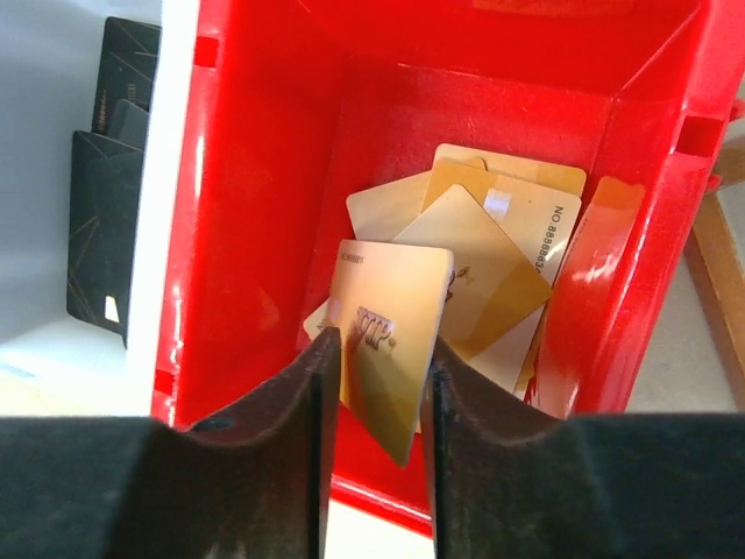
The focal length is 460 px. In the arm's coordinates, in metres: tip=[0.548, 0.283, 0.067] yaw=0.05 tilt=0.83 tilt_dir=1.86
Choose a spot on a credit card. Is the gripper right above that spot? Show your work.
Credit card: at (389, 288)
Going straight down, the gripper lands at: (376, 334)
Error right in the picture ≈ 0.008 m
Error up in the picture ≈ 0.018 m
Picture right, in the arm's axes = (cos(yaw), sin(yaw)) = (cos(0.05), sin(0.05)) = (0.999, 0.050)
Picture up, in the arm's axes = (-sin(yaw), cos(yaw)) = (-0.050, 0.999)
Move = error right × picture right + error up × picture up = 0.008 × (0.999, 0.050) + 0.018 × (-0.050, 0.999) = (0.007, 0.018) m
New position = tip + move = (0.548, 0.283) + (0.007, 0.018) = (0.555, 0.301) m
Distance to move = √(0.007² + 0.018²) = 0.019 m
Lined up (within 0.02 m)? 0.019 < 0.02, so yes
